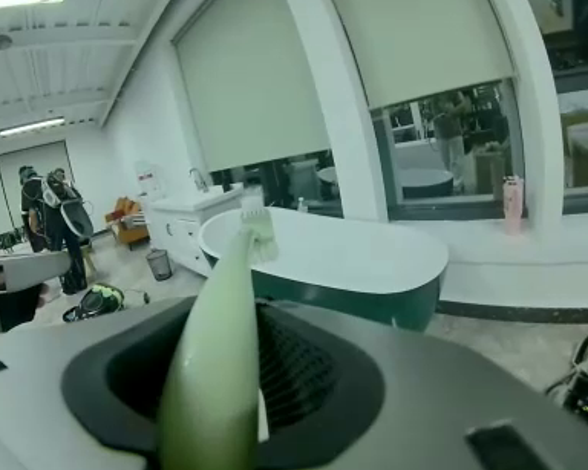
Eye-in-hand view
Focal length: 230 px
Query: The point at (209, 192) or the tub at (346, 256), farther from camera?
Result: The point at (209, 192), it's more distant.
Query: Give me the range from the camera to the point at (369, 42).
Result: 1.01 meters or so.
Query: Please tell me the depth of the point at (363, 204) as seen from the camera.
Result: 1.33 meters from the camera.
